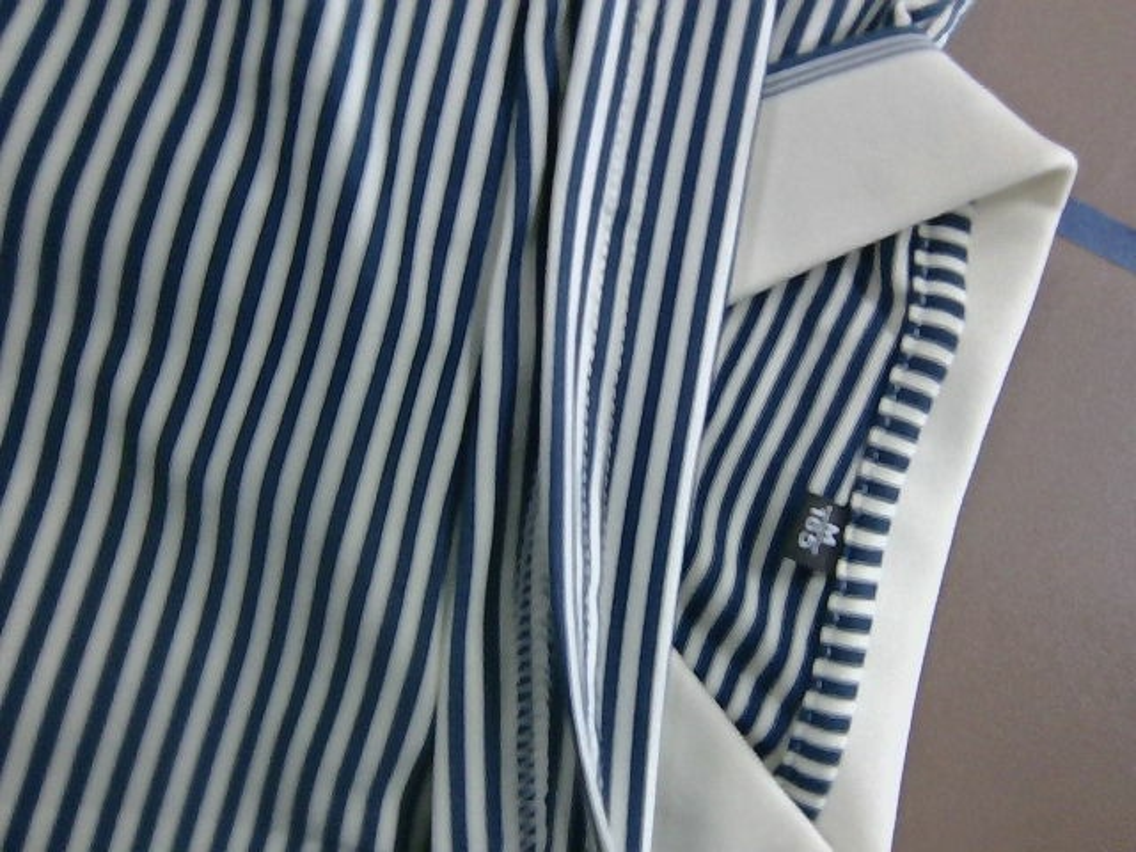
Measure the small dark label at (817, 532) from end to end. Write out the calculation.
Actual span ~ 1.3 cm
Opposite edges: (805, 564), (830, 502)
Span in pixels = sqrt((830 - 805)**2 + (564 - 502)**2) = 67 px
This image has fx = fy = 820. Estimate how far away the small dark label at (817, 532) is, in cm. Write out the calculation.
Distance from the camera = focal length * actual span / span in pixels = 820 * 1.3 / 67 = 15.9 cm
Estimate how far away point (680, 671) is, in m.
0.159
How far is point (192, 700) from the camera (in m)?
0.137
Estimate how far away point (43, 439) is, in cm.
13.1
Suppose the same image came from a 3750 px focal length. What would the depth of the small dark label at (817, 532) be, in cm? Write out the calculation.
Distance from the camera = focal length * actual span / span in pixels = 3750 * 1.3 / 67 = 72.8 cm
